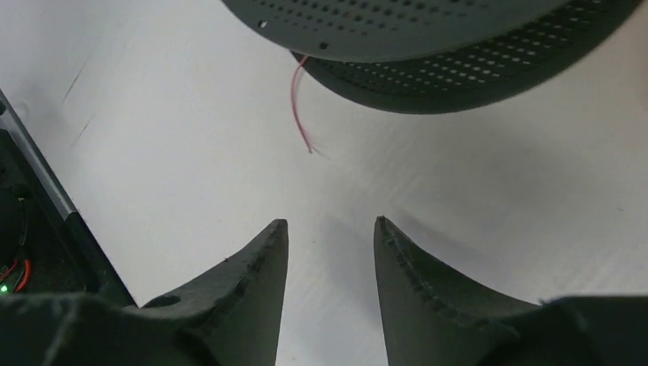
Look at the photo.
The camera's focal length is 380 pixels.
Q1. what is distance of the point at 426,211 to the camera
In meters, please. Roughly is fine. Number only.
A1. 0.17

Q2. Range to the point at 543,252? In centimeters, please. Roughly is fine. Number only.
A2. 15

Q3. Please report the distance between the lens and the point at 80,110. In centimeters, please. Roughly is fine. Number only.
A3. 30

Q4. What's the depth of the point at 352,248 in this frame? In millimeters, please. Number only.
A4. 187

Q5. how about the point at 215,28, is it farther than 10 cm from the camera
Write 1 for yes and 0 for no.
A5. 1

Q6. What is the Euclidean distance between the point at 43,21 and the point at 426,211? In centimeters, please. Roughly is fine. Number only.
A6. 37

